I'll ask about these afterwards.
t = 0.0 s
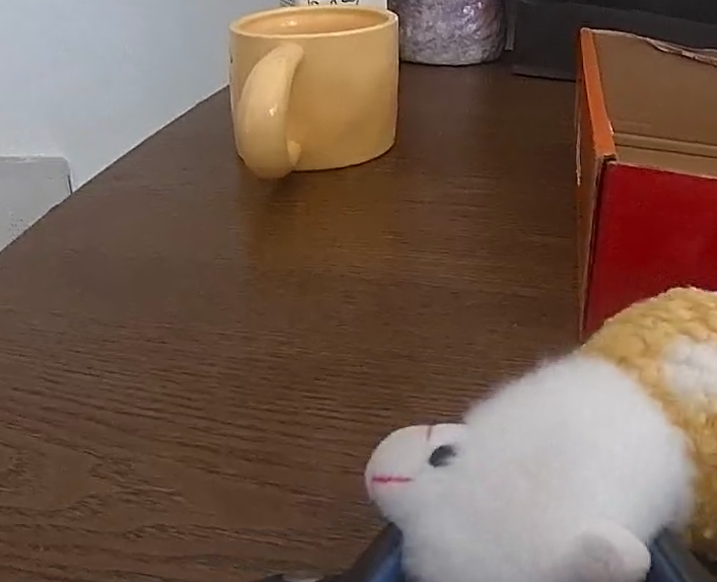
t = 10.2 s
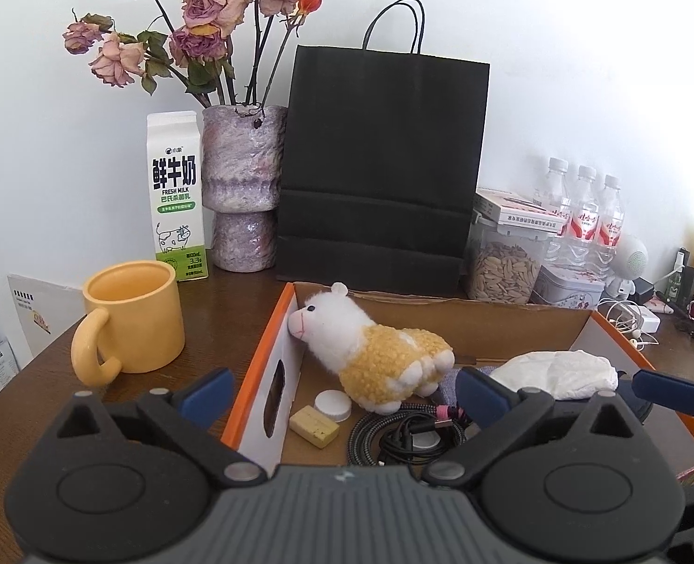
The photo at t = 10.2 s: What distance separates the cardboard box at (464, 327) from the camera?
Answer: 0.322 m.
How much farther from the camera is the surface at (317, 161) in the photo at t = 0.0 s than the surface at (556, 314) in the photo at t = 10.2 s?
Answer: 0.093 m.
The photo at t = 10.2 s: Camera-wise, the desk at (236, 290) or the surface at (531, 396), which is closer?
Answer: The surface at (531, 396).
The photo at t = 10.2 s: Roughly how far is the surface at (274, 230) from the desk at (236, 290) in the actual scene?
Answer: 0.111 m.
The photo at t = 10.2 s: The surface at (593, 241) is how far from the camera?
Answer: 0.483 m.
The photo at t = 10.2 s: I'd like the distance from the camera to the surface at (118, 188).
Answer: 0.570 m.
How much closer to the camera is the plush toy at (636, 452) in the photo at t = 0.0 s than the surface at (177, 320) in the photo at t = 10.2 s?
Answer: 0.164 m.
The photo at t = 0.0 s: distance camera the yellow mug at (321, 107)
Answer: 0.390 m.
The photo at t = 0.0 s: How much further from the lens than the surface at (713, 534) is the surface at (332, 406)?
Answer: 0.100 m.
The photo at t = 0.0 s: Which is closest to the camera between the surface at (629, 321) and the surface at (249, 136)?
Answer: The surface at (629, 321).
